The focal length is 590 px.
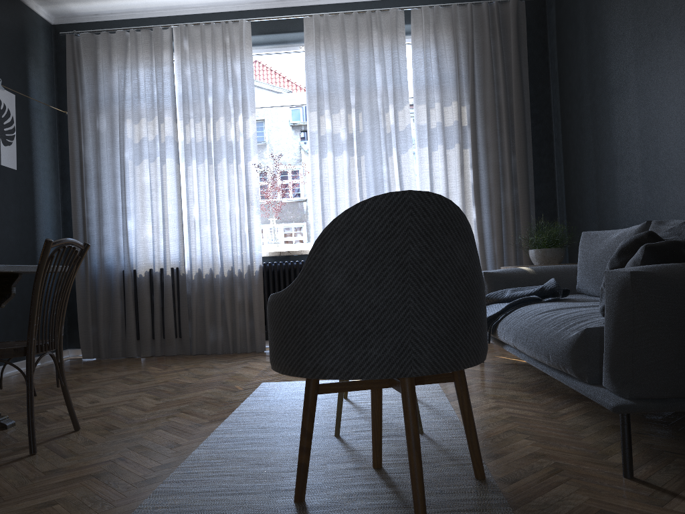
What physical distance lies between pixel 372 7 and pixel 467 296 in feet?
13.9

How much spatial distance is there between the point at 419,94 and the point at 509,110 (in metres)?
0.75

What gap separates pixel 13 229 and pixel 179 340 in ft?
5.03

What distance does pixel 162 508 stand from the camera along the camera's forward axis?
5.31ft

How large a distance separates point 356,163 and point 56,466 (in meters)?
3.43

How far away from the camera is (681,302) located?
1584 millimetres

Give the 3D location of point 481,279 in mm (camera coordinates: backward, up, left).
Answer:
(-1626, -35, -382)

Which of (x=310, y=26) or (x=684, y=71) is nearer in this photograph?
(x=684, y=71)

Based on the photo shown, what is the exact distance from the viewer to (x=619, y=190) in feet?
12.3

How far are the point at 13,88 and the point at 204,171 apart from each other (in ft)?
5.13

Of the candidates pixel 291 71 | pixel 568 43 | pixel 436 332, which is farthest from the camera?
pixel 291 71

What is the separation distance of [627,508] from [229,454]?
127cm

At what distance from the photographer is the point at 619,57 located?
365cm

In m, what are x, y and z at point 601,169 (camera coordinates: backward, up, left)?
(-4.02, 0.66, -1.76)

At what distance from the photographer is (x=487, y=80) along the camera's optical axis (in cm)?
483

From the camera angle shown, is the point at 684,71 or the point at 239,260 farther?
the point at 239,260

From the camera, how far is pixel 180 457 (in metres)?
2.09

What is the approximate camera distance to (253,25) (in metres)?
5.15

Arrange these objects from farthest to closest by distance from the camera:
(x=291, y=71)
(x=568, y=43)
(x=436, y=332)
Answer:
(x=291, y=71) → (x=568, y=43) → (x=436, y=332)

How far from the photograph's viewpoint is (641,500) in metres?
1.52

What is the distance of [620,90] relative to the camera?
12.0ft

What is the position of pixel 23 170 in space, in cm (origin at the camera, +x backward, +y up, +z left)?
(-469, 76, 252)
